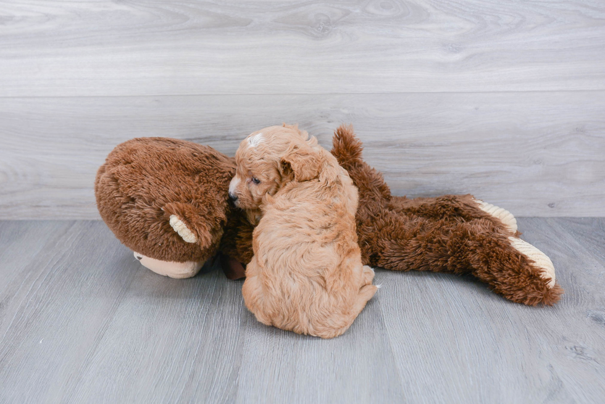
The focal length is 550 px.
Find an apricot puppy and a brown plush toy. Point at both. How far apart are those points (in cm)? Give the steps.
Apricot puppy: at (299, 234), depth: about 58.2 cm
Brown plush toy: at (388, 226), depth: about 72.0 cm
Offset across the image: about 11.6 cm
Depth offset = 72.0 - 58.2 = 13.8 cm
Total distance = sqrt(offset across the image^2 + depth offset^2) = sqrt(11.6^2 + 13.8^2) = 18.0 cm
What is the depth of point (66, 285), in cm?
68.6
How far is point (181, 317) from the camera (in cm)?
62.4
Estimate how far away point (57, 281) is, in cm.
69.3
